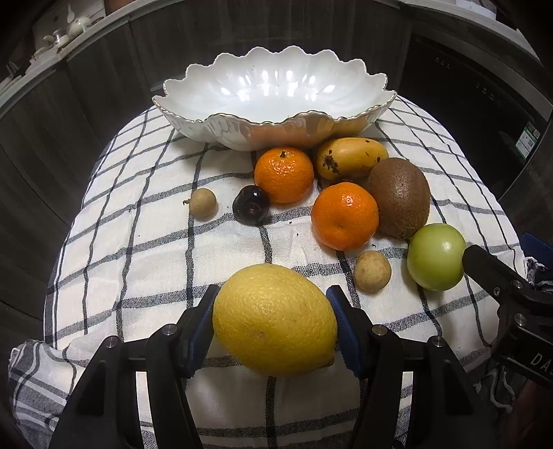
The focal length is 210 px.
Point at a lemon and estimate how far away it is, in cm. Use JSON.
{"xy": [273, 320], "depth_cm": 7.7}
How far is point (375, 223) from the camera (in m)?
0.128
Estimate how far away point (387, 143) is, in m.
0.221
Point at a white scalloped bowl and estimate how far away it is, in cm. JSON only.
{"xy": [262, 98], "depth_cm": 27.6}
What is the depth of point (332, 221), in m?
0.129
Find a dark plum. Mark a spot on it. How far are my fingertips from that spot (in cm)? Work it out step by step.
Where the fingertips would meet: pixel (273, 289), depth ≈ 13.1 cm
Dark plum: pixel (250, 206), depth ≈ 15.2 cm
Forward = object depth - fingertip depth = 15.2 - 13.1 = 2.1 cm
Right of the fingertips ≈ -1.6 cm
Down from the fingertips ≈ -5.5 cm
Straight-line distance = √(forward² + right² + down²) = √(2.1² + (-1.6)² + (-5.5)²) = 6.1 cm
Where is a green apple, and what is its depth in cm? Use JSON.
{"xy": [436, 248], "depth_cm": 10.6}
